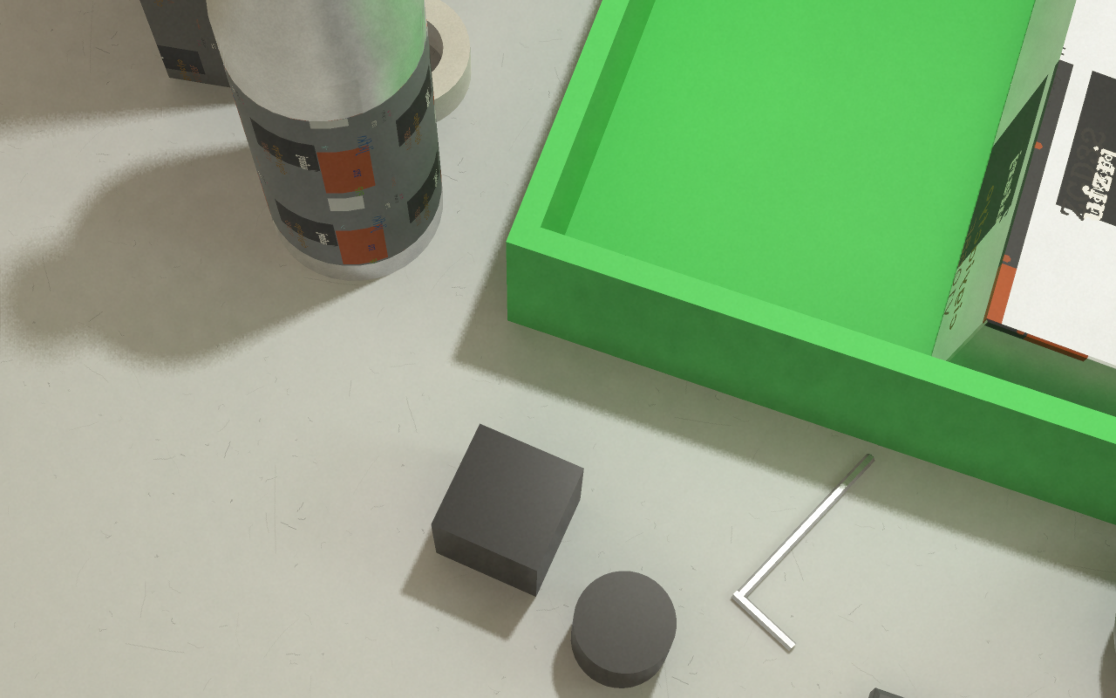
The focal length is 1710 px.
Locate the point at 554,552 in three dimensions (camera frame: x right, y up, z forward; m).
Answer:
(-0.001, -0.076, 0.638)

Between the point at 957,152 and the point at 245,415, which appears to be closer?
the point at 245,415

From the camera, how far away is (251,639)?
2.065 ft

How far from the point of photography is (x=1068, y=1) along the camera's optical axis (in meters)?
0.65

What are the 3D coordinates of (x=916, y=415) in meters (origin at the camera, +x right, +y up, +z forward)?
(0.130, -0.024, 0.622)

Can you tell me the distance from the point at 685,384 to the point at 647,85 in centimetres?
13.1

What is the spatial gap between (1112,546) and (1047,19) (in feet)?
0.68

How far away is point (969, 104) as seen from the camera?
0.71 metres

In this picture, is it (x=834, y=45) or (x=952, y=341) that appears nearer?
(x=952, y=341)

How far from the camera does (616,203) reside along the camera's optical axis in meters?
0.69

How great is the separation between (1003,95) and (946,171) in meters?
0.04

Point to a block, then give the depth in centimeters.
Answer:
(507, 509), 60.7 centimeters

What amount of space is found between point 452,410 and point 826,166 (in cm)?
18.4

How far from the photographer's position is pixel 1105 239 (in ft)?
1.99

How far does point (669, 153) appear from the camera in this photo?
2.300 ft

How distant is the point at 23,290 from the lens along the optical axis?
0.68m

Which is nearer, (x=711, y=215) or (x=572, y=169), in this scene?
(x=572, y=169)

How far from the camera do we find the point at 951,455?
2.118ft
